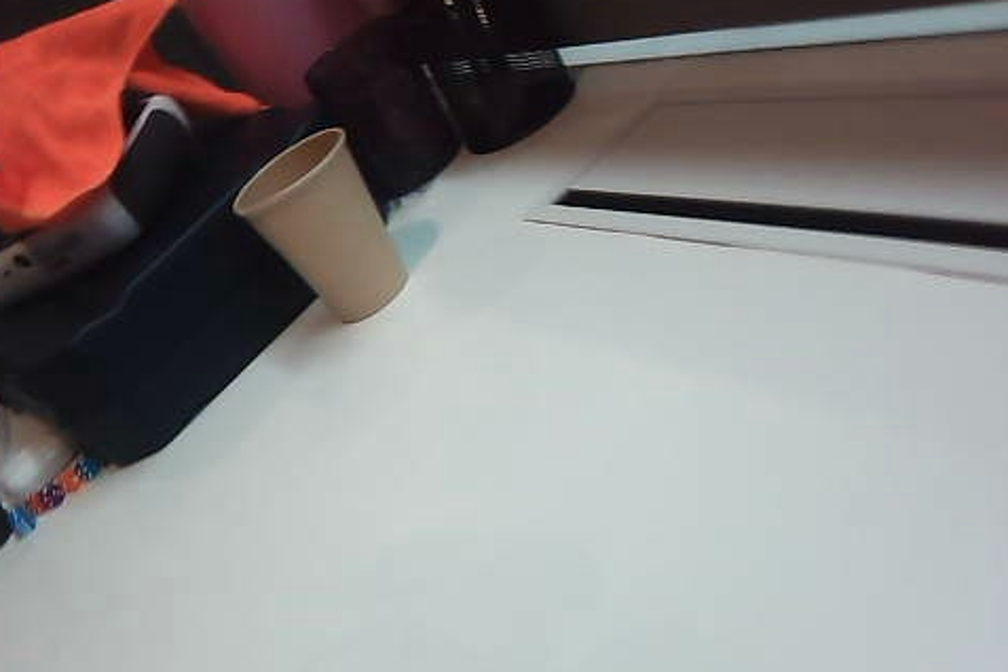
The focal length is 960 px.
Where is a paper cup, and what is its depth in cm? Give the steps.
Pixel: (328, 222)
Endpoints: (275, 157), (403, 288)
Size in pixels = sqrt((403 - 275)^2 + (288 - 157)^2) = 183 px
True size: about 10.8 cm
Distance = focal length * true size / size in pixels = 960 * 10.8 / 183 = 56.7 cm
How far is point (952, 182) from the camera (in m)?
0.372
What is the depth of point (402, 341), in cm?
52.7
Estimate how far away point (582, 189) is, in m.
0.537
